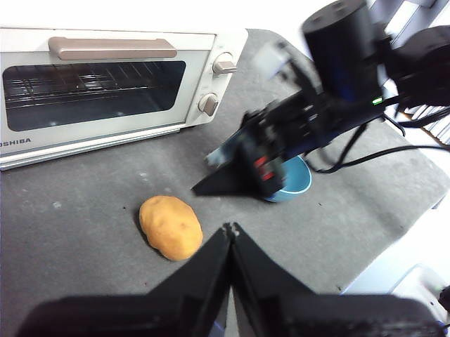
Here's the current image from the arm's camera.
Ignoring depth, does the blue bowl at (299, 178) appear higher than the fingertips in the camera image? yes
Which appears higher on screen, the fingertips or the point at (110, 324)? the fingertips
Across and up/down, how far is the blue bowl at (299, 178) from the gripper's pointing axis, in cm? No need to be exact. right by 12 cm and down by 14 cm
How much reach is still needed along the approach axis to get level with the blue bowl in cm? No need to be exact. 41 cm
